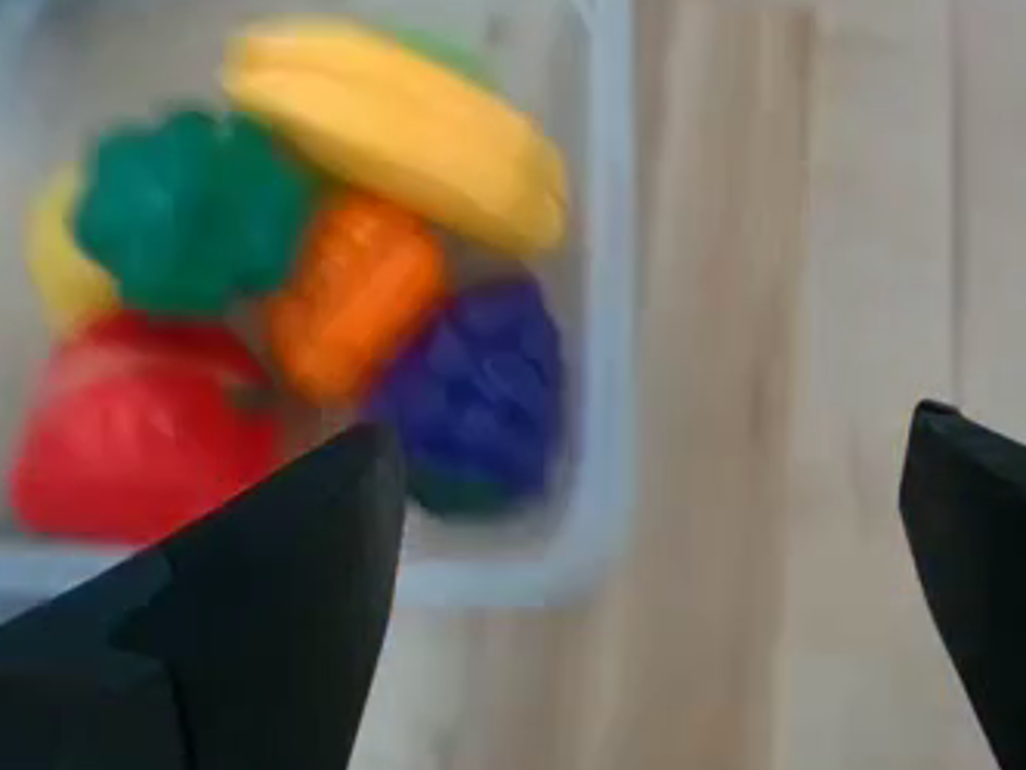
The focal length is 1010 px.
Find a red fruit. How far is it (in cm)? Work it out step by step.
Location: (149, 431)
Edge pixels: (28, 417), (277, 446)
Apparent size = √((277 - 28)² + (446 - 417)²) = 251 px
True size ≈ 5.5 cm
Distance = focal length × true size / apparent size = 1010 × 5.5 / 251 = 22.1 cm
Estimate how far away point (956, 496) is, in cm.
9.2
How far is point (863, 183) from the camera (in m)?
0.302
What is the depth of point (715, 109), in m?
0.312
